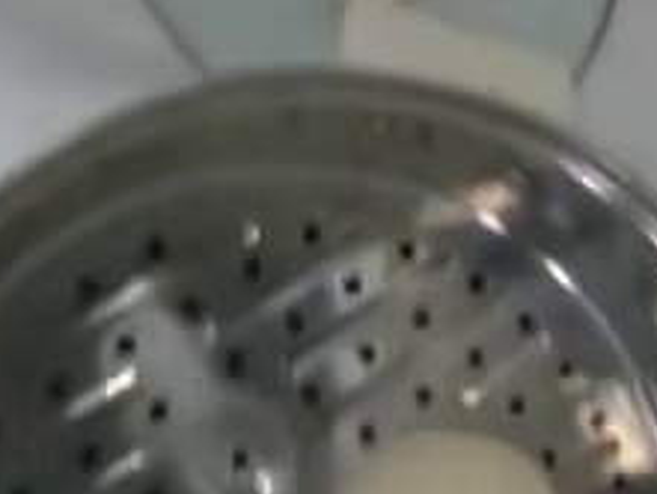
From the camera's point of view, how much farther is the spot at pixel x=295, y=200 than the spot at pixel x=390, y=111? Something like 2.2 inches.
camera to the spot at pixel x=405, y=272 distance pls It's 13.9 inches away.
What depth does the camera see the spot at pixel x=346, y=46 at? I'd say 12.2 inches.
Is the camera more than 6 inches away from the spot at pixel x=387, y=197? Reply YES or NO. YES
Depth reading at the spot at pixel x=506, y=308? 14.0 inches from the camera.
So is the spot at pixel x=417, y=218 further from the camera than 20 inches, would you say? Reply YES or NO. NO
